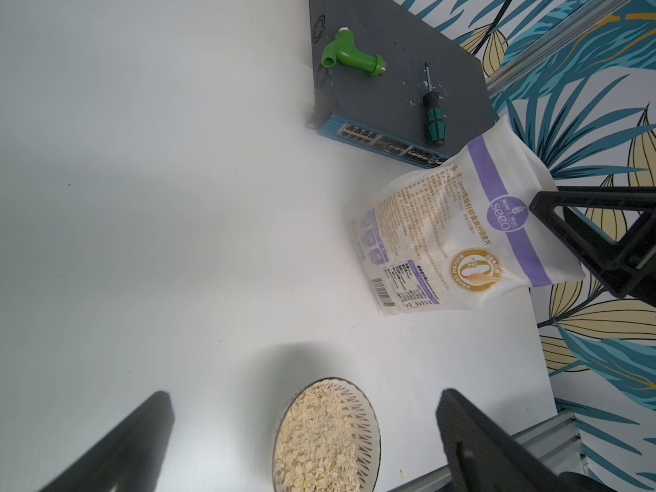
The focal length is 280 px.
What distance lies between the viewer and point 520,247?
0.263 meters

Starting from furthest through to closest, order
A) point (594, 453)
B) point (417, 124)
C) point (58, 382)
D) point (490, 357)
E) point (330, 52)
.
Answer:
point (594, 453) → point (490, 357) → point (417, 124) → point (330, 52) → point (58, 382)

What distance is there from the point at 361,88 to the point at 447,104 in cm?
22.5

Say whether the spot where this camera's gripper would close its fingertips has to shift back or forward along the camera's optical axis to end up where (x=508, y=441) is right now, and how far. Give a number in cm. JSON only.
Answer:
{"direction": "back", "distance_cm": 2.1}

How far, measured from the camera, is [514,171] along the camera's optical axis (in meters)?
0.252

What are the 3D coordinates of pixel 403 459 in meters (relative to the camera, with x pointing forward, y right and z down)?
(0.358, 0.093, 0.252)

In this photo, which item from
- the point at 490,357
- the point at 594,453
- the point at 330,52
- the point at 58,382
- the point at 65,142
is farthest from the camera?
the point at 594,453

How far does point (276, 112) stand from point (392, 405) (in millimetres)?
397

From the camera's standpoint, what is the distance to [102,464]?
0.060 meters

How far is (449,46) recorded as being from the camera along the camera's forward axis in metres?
0.610

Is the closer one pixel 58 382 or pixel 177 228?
pixel 58 382

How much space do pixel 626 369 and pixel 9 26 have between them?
98.4cm

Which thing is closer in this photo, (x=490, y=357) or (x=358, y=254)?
(x=358, y=254)

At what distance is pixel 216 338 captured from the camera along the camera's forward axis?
0.266 meters

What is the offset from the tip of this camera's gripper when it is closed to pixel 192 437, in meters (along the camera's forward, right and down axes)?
(0.142, -0.113, 0.111)

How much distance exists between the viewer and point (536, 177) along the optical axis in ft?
0.809

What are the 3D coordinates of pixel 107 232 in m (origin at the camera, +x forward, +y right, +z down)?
(0.234, -0.202, -0.012)

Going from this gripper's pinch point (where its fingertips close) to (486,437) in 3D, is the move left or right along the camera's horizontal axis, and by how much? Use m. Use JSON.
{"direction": "right", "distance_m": 0.049}

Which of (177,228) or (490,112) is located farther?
(490,112)

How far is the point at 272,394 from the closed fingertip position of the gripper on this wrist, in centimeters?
21.9

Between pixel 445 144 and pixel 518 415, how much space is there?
46.0 cm

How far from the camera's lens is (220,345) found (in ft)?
0.878

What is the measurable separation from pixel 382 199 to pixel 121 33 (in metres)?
0.339

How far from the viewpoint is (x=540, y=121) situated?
68.9 centimetres

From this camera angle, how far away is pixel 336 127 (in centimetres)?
39.7

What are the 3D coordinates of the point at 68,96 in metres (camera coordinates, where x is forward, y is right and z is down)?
(0.240, -0.248, -0.134)

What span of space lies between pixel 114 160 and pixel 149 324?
153 millimetres
